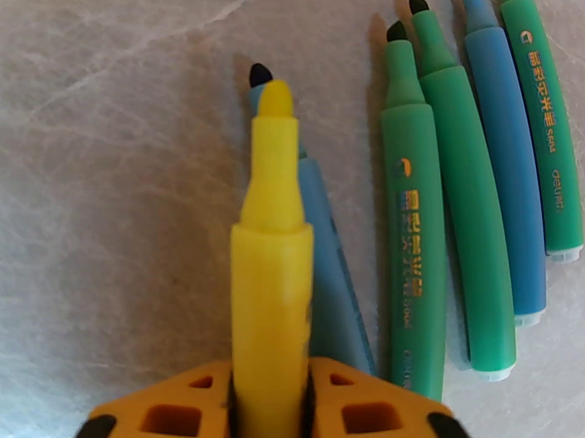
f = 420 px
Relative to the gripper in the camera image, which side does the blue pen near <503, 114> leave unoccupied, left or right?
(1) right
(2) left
2
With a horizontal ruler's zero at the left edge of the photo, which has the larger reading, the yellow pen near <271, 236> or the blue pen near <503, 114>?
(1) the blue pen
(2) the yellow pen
1
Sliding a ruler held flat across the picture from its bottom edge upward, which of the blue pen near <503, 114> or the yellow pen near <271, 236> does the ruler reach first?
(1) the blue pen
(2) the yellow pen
2
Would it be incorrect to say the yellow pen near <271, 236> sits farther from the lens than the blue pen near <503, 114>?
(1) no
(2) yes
2
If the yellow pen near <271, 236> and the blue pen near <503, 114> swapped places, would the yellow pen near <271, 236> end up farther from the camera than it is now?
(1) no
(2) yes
2
